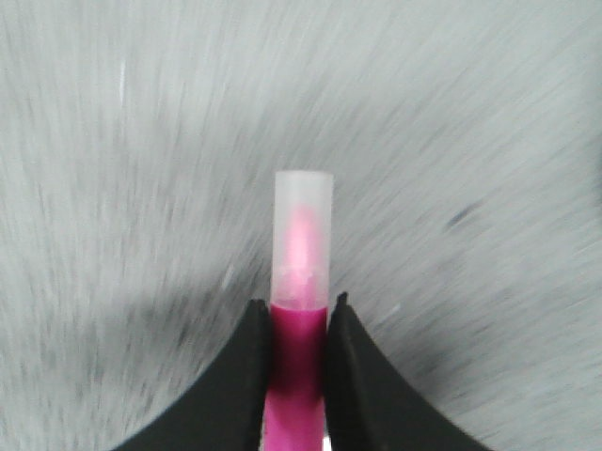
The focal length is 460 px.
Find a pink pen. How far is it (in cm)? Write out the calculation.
Pixel: (304, 193)
Edge pixels: (271, 310), (326, 312)
Apparent span = sqrt((326 - 271)^2 + (312 - 310)^2) = 55 px
Real span: about 1.3 cm
Distance from the camera = focal length * real span / apparent span = 460 * 1.3 / 55 = 10.9 cm
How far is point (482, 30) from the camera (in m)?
0.211
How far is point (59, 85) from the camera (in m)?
0.199
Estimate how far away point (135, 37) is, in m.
0.204
